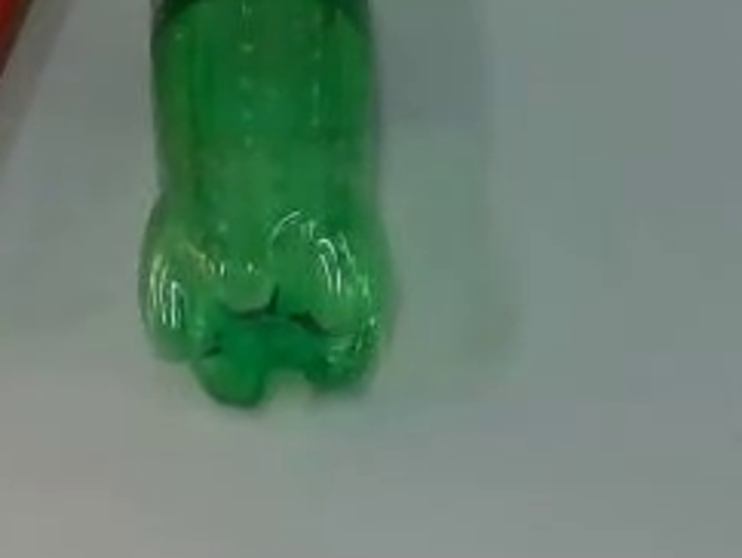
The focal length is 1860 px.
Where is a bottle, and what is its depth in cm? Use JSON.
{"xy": [265, 274], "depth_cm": 46.4}
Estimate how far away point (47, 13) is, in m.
0.58
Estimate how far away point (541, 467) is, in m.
0.46
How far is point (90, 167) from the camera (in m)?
0.53
